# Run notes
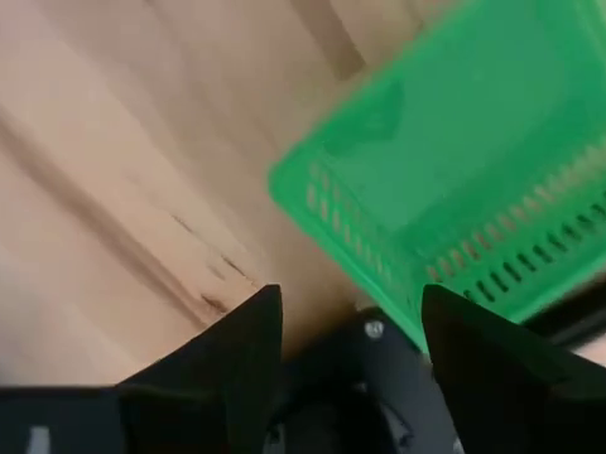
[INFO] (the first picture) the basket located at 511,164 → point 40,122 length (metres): 0.219
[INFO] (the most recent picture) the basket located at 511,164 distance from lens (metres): 0.200
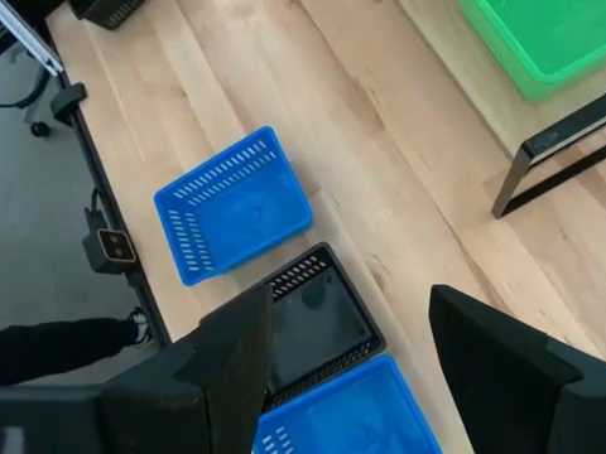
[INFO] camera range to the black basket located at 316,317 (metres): 0.431
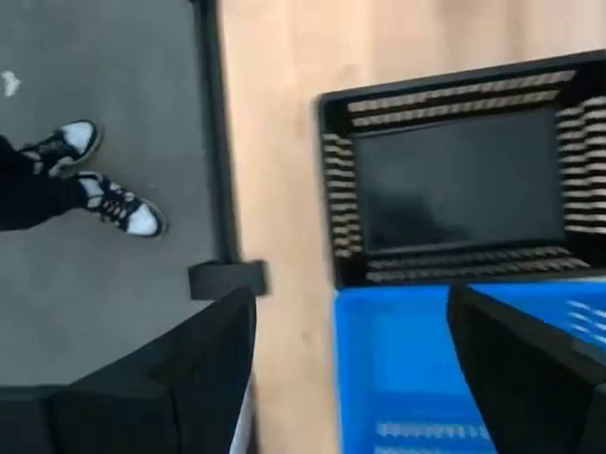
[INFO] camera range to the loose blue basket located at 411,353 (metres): 0.277
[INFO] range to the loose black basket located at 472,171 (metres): 0.260
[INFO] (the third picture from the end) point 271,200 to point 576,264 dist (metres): 0.136
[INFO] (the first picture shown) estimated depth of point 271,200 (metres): 0.201
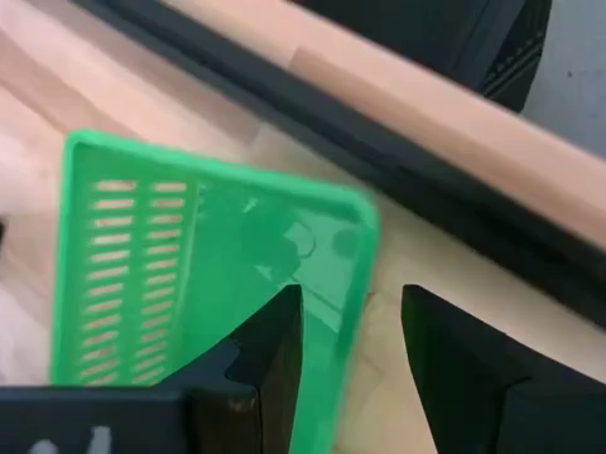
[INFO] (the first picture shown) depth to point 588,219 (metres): 0.173
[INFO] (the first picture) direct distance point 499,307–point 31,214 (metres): 0.218
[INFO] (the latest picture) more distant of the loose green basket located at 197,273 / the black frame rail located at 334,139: loose green basket
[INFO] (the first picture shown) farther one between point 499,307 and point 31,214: point 31,214
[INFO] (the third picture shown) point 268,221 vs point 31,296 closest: point 268,221
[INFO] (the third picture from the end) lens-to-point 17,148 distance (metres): 1.929
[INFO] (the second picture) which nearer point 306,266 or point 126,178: point 306,266
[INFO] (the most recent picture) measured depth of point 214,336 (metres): 0.198
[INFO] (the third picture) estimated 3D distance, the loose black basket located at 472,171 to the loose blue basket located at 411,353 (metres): 0.130
